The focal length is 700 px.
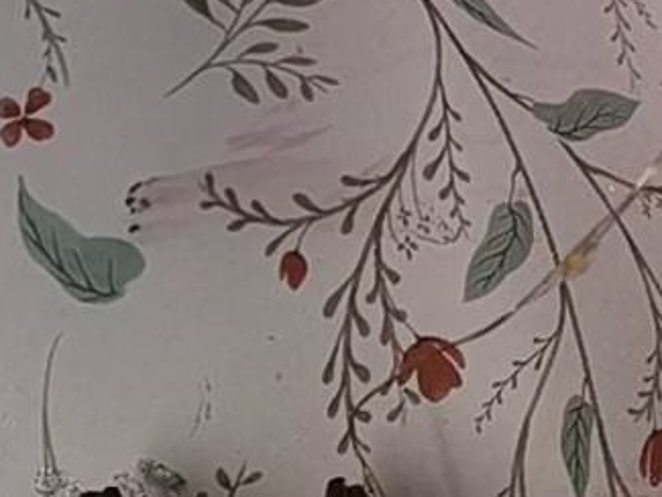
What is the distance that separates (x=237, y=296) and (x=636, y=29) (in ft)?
0.379

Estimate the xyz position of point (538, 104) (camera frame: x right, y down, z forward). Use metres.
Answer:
(0.045, -0.029, 0.142)

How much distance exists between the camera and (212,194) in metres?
0.123

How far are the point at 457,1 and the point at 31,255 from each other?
10.3 centimetres

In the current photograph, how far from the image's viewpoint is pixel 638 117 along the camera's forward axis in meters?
0.147

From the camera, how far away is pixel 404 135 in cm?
13.4

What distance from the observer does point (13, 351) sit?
0.108 m

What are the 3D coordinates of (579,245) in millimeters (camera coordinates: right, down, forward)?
(50, 0, 135)

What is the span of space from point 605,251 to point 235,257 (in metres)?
0.075

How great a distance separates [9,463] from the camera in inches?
4.06

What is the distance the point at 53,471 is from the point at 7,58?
0.259 ft

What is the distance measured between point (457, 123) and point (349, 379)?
0.055 metres

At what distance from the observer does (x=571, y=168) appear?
139 mm

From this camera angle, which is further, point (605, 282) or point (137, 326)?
point (605, 282)

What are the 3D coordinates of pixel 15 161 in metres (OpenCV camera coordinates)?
(-0.057, -0.015, 0.117)

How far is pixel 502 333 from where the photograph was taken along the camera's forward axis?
0.127m

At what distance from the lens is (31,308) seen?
11.1cm

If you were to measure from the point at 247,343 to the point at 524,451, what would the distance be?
54 millimetres

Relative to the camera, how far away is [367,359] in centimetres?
12.0

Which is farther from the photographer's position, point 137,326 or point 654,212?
point 654,212

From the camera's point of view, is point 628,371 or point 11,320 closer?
point 11,320
